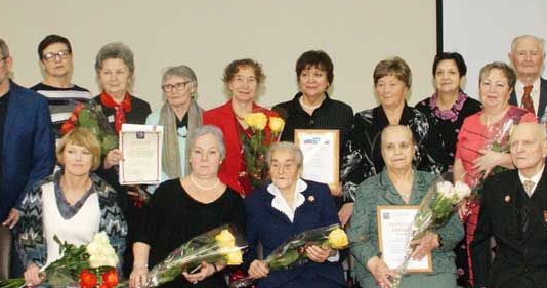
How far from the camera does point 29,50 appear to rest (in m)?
7.31

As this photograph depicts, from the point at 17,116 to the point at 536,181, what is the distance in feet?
9.43

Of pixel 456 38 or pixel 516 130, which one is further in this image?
pixel 456 38

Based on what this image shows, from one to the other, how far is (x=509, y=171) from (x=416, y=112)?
2.95 ft

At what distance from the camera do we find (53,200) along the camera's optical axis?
3907mm

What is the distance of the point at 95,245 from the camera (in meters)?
3.51

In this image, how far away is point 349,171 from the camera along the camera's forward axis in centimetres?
444

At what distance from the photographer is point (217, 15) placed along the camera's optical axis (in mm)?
7079

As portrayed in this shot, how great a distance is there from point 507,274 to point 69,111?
2.80 metres

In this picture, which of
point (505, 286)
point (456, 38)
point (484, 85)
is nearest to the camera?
point (505, 286)

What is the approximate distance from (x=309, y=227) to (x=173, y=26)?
12.3 ft

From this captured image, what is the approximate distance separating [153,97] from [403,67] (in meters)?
3.38

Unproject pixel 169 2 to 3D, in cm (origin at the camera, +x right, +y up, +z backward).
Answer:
(-98, 134, -710)

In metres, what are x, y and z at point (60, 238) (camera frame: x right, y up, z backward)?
(-1.09, -0.49, -3.85)

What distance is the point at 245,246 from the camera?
370cm

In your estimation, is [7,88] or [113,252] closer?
[113,252]

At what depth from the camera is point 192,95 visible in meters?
4.59

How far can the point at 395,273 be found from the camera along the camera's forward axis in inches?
145

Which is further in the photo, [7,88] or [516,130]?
[7,88]

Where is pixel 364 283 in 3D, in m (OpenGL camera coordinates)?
(0.48, -0.73, -3.84)

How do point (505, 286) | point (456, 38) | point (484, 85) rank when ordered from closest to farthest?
point (505, 286) < point (484, 85) < point (456, 38)

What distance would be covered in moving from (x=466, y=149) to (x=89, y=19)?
14.1 feet

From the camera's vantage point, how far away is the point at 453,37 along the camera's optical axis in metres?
6.75
